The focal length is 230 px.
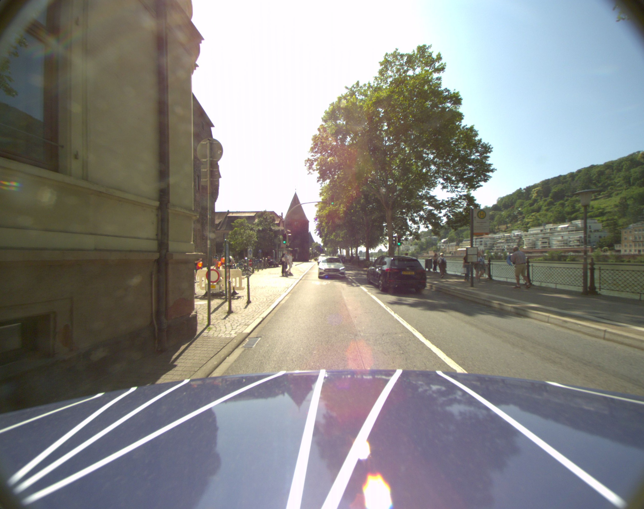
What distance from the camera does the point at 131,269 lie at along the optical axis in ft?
10.2

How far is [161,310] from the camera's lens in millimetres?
3637

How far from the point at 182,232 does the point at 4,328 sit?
2.33 metres

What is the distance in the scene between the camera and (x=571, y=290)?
28.9 ft

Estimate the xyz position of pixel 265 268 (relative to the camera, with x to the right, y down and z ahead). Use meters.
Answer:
(-6.30, 1.27, 24.59)

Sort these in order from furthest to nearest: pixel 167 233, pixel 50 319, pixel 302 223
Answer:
1. pixel 302 223
2. pixel 167 233
3. pixel 50 319

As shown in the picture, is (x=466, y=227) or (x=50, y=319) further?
(x=466, y=227)

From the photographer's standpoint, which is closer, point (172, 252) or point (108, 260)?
point (108, 260)

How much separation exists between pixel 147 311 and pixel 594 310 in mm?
10939

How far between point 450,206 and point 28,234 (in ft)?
84.0

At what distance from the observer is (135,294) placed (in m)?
3.27

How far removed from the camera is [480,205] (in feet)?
64.7

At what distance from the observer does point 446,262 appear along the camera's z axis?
566 inches

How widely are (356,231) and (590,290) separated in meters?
38.6

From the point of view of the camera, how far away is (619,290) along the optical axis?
741 centimetres

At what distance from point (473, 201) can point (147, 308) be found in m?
23.4

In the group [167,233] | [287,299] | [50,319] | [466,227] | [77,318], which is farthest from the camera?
[466,227]

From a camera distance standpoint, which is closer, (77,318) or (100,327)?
(77,318)

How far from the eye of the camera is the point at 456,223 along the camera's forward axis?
19429 millimetres

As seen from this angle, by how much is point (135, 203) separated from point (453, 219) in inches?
875

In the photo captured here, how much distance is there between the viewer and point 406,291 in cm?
820

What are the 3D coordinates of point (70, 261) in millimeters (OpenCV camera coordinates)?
(-2817, 51, 2524)

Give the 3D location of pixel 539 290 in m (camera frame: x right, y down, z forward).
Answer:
(10.12, 1.56, 10.57)
